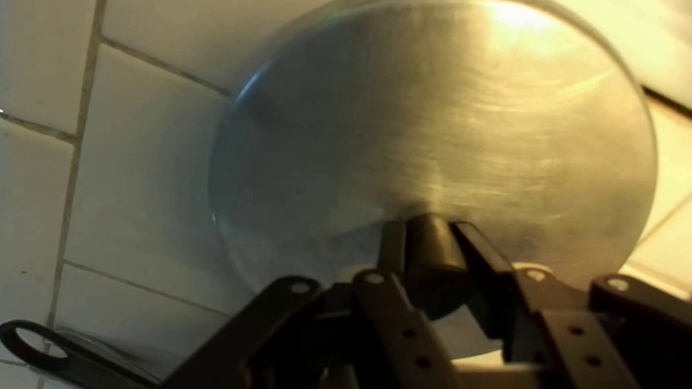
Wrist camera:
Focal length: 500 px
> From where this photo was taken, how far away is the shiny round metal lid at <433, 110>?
It's roughly 14.6 cm from the lens.
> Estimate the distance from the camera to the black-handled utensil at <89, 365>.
Estimated at 20.2 cm.
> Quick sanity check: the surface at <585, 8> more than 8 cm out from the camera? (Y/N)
Y
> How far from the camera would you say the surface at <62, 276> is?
Estimated at 23.1 cm.
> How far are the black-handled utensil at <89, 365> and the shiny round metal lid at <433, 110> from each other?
Straight line: 17.0 cm.
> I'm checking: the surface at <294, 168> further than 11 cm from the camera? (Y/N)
Y
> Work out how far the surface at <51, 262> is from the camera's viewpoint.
It's about 22.6 cm away.
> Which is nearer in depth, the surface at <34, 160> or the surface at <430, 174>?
The surface at <430, 174> is closest.
